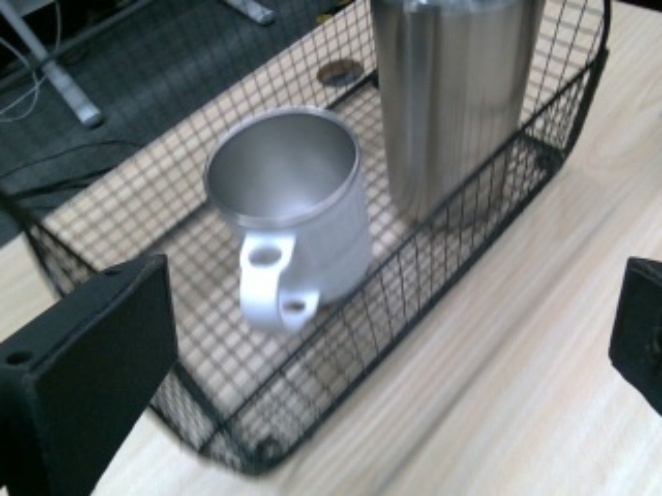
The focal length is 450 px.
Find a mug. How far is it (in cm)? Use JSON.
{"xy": [282, 180], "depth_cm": 28.5}
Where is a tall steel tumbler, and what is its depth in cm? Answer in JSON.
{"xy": [454, 44], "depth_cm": 21.7}
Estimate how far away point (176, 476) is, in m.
0.268
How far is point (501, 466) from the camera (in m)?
0.249
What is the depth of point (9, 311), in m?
0.358
